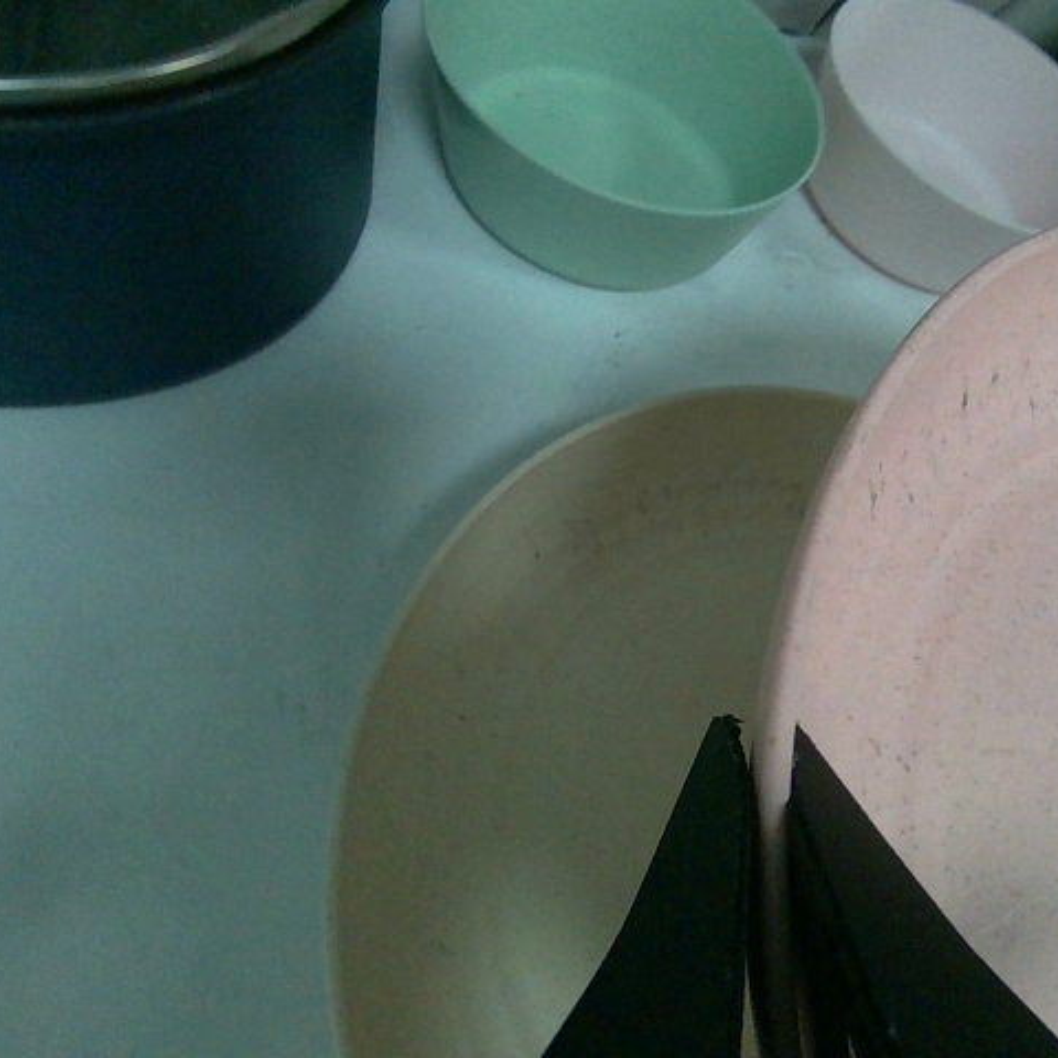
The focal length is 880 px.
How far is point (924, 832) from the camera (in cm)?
12.5
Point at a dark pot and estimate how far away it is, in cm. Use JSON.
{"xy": [148, 199], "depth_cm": 15.7}
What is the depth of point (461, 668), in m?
0.182
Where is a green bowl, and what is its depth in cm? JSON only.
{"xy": [624, 133], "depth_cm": 30.0}
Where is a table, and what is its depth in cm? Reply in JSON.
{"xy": [148, 618], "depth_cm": 18.5}
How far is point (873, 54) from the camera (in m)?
0.340
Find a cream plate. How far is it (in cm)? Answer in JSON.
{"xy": [545, 730], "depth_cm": 19.0}
